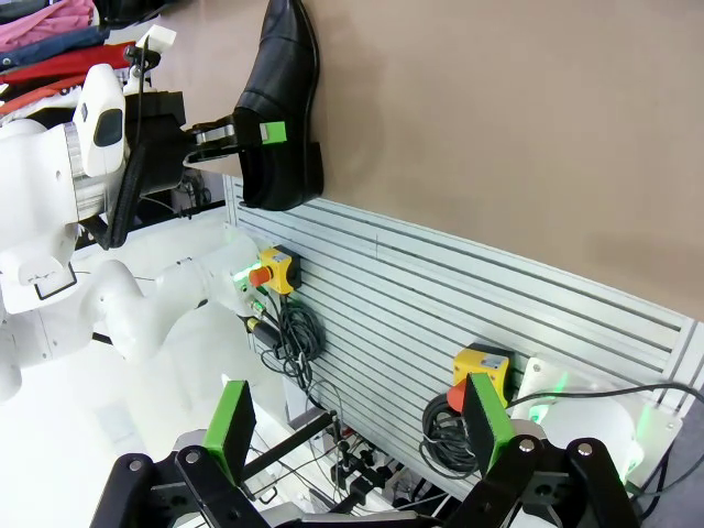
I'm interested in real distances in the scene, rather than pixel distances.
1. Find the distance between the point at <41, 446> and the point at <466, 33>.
I get 227.8cm.
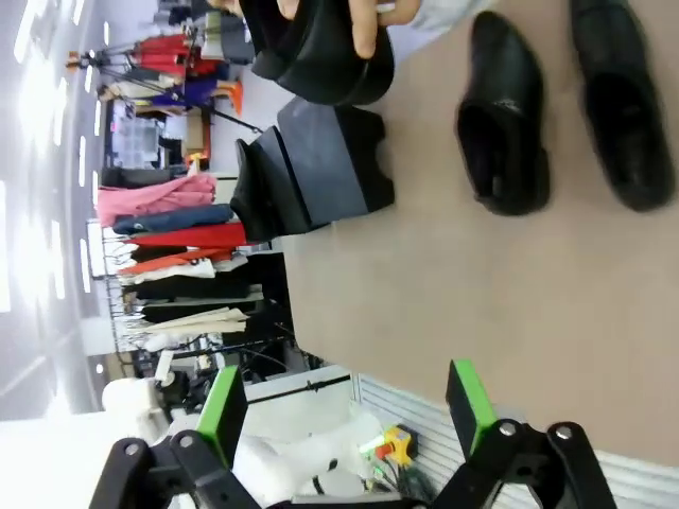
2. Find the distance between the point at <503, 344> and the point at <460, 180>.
I get 23.9cm.
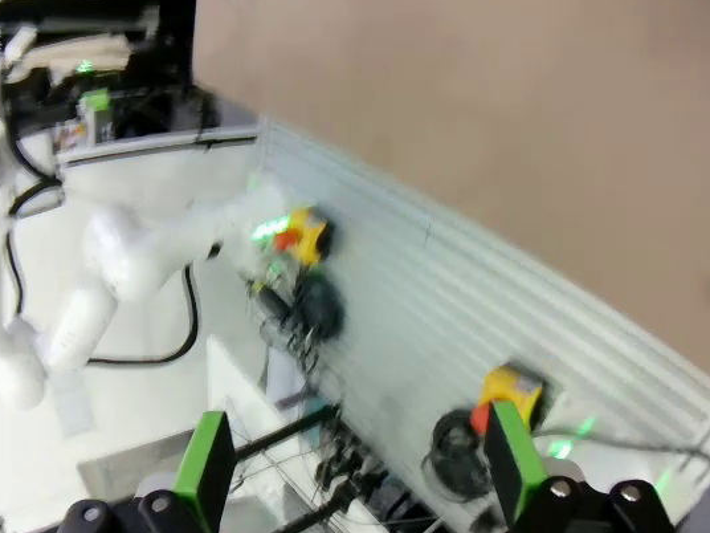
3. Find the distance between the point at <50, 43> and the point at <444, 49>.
I get 176.6cm.
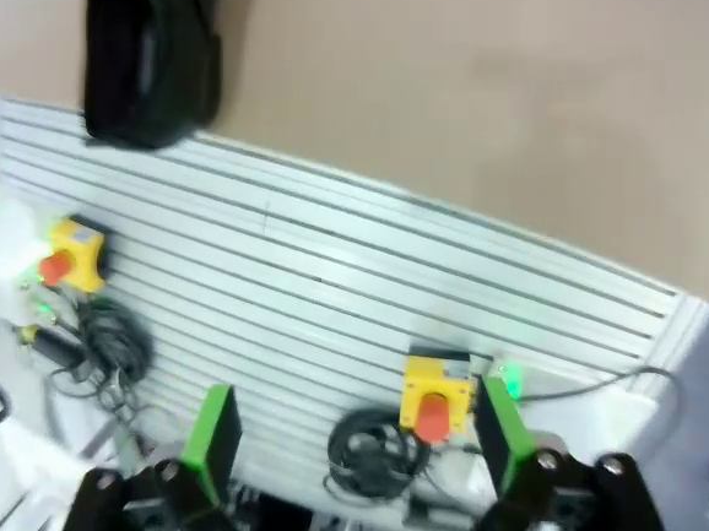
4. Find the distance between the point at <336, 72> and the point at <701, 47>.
I get 25.3cm.
